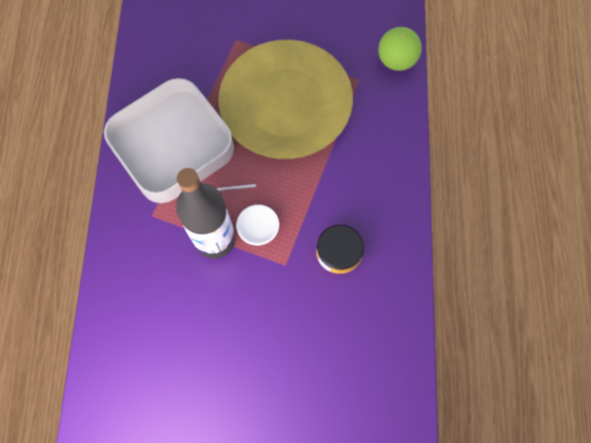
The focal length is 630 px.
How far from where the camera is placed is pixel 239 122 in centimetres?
123.3

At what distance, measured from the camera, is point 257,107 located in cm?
125.2

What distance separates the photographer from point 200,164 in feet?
3.990

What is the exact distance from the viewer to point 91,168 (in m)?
1.982

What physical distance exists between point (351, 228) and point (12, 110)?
4.646ft

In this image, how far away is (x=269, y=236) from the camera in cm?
116.1

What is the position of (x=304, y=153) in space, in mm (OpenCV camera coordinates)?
(17, -129, 1202)

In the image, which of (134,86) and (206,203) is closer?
(206,203)

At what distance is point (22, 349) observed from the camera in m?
1.807

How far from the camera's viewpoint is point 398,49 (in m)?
1.214

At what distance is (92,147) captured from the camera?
2005 mm

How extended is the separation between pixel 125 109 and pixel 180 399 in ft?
1.803

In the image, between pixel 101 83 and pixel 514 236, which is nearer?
pixel 514 236

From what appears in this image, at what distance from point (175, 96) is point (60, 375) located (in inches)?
37.81

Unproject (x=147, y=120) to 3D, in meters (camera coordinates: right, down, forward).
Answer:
(-0.293, -0.199, 1.247)

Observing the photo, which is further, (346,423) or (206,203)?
(346,423)

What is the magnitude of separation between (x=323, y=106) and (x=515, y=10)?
1.232 m
